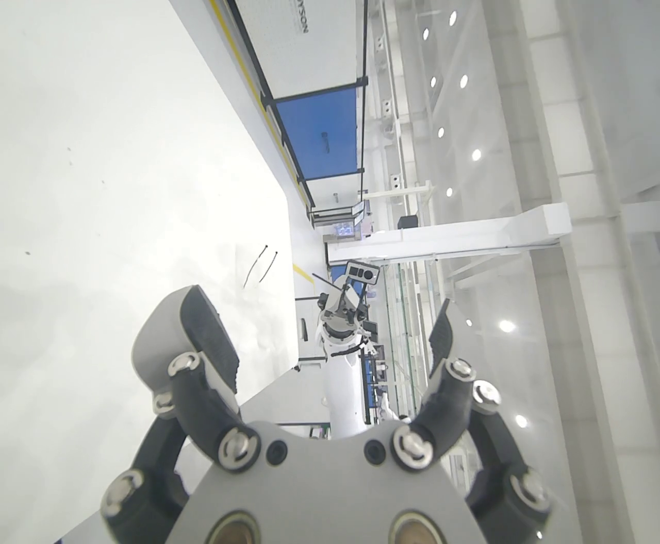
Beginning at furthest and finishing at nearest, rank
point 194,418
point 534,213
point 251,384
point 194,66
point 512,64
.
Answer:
point 512,64 > point 534,213 > point 251,384 > point 194,66 > point 194,418

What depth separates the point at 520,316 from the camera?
2.938 meters

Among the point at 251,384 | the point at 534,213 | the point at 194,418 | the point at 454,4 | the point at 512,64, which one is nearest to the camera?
the point at 194,418

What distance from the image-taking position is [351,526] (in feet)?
0.150

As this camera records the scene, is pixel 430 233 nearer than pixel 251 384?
No

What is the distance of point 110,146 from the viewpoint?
20.7 centimetres

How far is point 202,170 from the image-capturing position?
1.123 ft

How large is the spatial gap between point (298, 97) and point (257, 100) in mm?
300

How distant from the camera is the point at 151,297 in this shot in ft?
0.810

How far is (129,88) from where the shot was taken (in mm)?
227

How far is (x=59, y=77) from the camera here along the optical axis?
0.170 meters

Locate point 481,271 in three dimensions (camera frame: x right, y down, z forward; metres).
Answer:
(2.422, -0.088, 3.513)

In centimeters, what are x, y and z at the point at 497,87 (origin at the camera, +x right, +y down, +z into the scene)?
(228.4, -249.6, 301.7)

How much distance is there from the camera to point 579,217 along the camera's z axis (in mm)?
2349

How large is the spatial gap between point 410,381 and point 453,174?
3678mm

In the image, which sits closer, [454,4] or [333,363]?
[333,363]

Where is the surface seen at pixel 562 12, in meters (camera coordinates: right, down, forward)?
(2.607, -2.904, 2.512)

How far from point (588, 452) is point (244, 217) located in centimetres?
390.0

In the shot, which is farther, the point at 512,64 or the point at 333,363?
the point at 512,64

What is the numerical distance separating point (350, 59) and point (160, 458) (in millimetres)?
2053

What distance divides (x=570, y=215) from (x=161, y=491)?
3550 mm

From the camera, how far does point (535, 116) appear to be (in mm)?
2726

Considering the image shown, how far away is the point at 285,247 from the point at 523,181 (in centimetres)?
358.5
